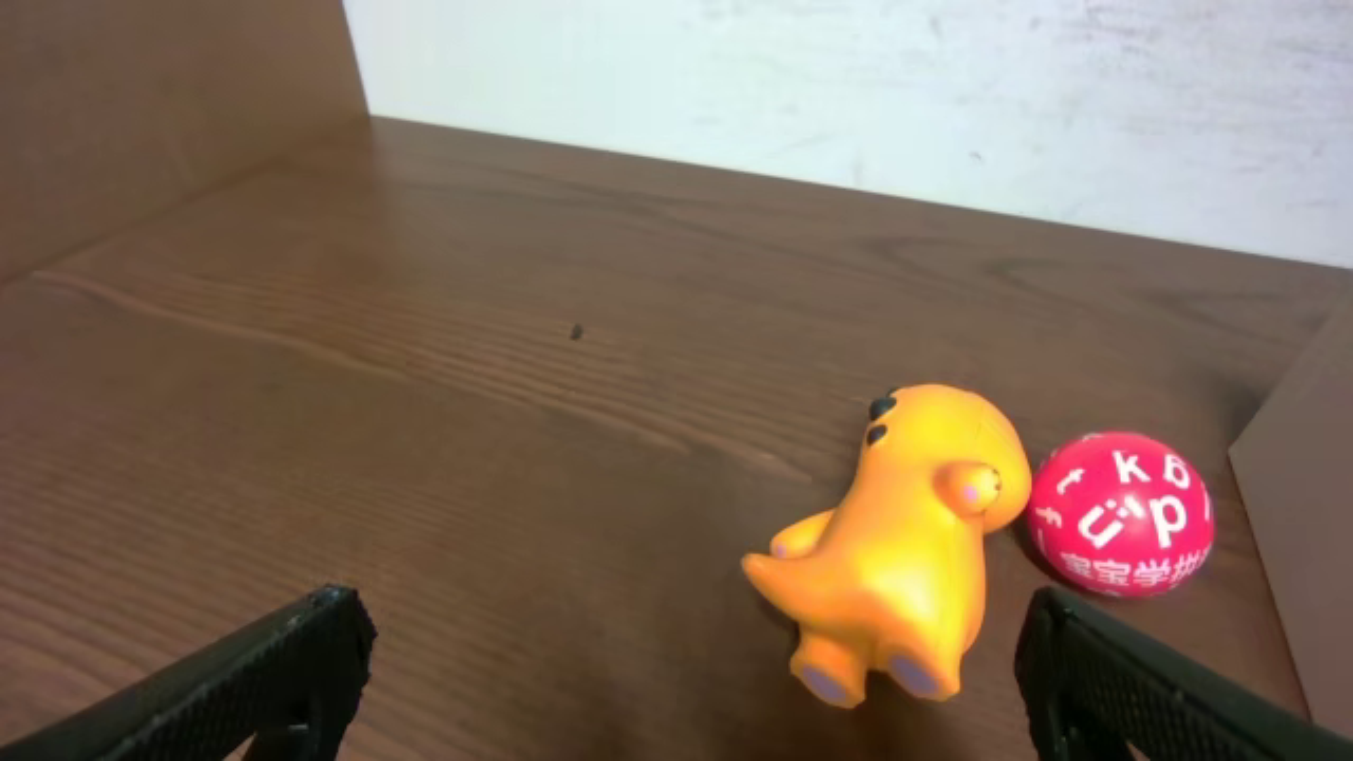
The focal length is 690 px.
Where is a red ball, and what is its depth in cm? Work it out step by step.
Location: (1121, 518)
Edges: (1120, 434), (1120, 595)
Size in pixels = 595 - 434 = 161 px
Physical size ≈ 6.0 cm
Distance = focal length × physical size / size in pixels = 690 × 6.0 / 161 = 25.7 cm
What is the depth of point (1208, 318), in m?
0.450
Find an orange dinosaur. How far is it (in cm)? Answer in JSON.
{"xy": [872, 573], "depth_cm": 21.0}
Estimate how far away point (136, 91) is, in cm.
48.8
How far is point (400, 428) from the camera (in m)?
0.341
